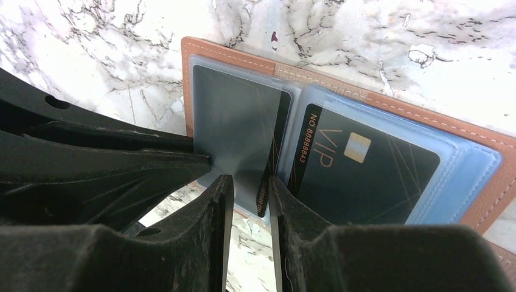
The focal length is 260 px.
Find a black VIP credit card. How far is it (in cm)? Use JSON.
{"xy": [362, 171], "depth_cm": 11.4}
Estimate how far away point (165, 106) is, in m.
0.19
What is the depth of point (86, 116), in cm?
12.7
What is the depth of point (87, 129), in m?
0.12
